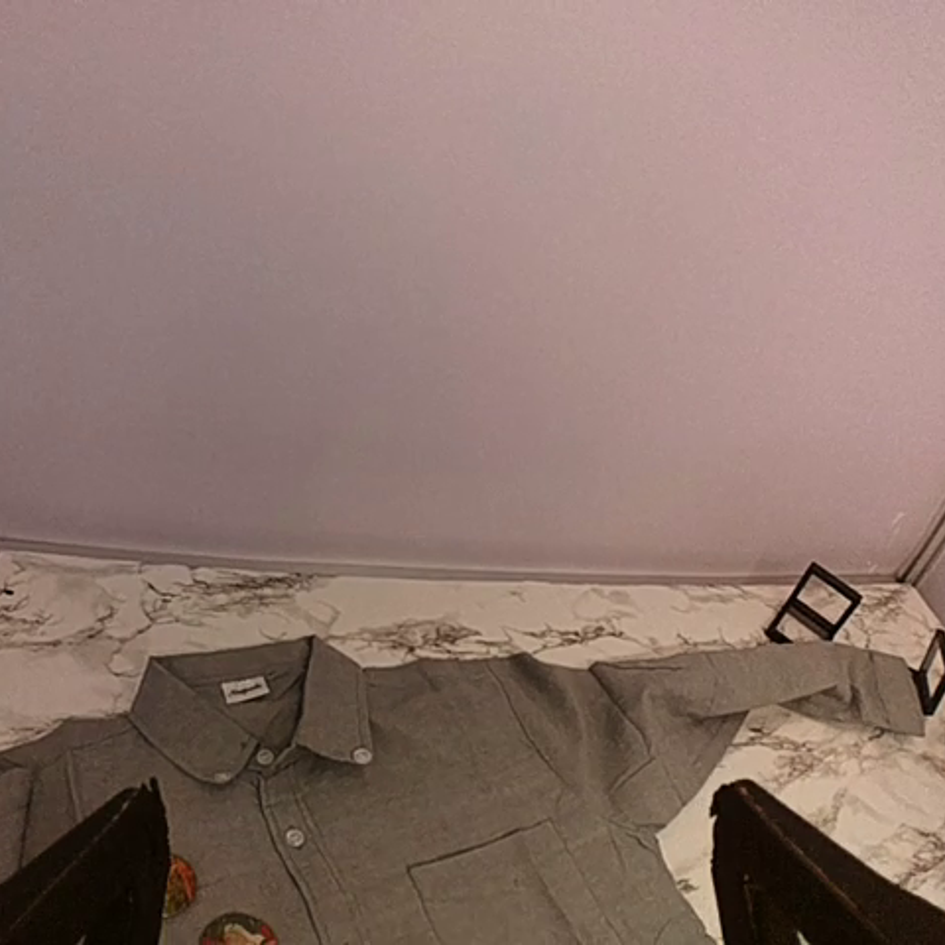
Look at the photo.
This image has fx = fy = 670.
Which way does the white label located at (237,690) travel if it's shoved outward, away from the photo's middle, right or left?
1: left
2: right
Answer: 1
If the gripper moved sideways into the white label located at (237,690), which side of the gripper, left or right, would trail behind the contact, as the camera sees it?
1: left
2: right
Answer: 2
